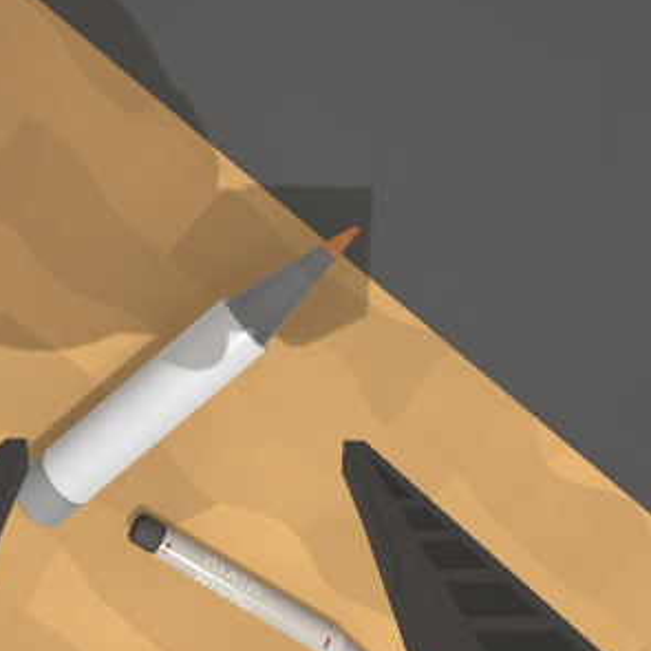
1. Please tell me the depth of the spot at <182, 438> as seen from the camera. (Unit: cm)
21.2 centimetres.
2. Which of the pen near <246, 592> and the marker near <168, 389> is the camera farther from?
The pen.
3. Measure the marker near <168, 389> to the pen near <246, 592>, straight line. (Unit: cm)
7.1 centimetres.
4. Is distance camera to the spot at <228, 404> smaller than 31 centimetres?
Yes.
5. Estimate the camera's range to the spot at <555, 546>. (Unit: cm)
23.8 centimetres.
